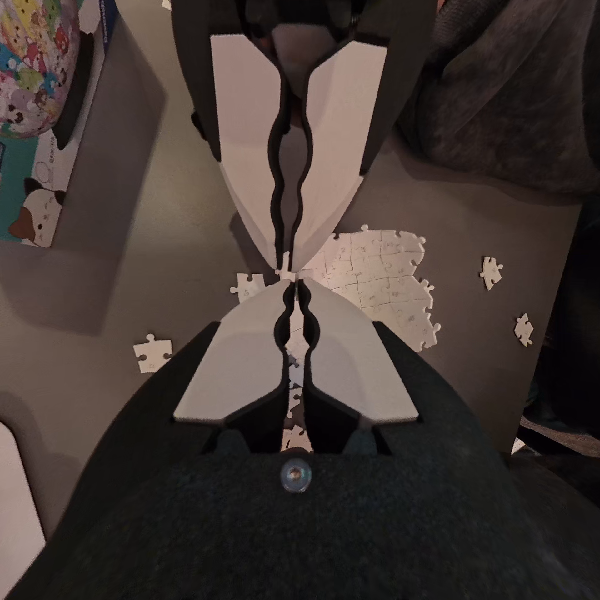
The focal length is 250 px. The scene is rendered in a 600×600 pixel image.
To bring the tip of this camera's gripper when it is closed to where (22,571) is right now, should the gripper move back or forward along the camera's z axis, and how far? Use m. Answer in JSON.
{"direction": "forward", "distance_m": 0.054}

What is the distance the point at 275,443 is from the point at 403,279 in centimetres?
19.5

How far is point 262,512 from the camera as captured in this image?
44 millimetres

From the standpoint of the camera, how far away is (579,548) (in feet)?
0.694

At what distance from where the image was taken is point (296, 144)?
9.31 inches

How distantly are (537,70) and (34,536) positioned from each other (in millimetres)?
545

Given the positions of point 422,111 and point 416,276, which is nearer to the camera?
point 422,111

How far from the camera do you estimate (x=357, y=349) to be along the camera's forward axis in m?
0.083

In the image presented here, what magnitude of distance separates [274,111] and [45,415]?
0.888 ft

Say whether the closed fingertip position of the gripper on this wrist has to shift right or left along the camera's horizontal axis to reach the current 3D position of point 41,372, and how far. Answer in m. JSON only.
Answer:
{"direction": "left", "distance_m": 0.200}

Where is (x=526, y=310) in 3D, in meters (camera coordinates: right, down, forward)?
(0.294, 0.014, 0.327)

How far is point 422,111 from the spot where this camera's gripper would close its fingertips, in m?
0.212

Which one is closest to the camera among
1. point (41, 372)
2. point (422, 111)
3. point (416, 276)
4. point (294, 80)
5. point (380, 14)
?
point (380, 14)

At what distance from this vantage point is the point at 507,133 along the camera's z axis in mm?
247

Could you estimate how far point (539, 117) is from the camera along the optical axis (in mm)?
228

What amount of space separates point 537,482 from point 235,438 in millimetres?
366

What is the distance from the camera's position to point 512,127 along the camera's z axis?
0.791 ft

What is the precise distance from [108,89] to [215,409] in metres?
0.265

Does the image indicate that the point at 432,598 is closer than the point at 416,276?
Yes

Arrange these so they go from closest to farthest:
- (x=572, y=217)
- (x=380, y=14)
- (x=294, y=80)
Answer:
(x=380, y=14) < (x=294, y=80) < (x=572, y=217)

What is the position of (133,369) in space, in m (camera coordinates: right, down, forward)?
(-0.140, 0.059, 0.213)

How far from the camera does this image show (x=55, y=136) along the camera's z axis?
0.169 metres

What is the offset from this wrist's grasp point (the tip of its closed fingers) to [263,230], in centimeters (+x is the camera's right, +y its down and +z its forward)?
(-1.6, -2.3, -2.3)

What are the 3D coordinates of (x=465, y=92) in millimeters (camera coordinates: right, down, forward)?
(133, -167, 202)

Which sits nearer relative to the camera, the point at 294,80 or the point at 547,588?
the point at 547,588

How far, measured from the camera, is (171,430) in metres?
0.060

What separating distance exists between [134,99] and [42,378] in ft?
0.759
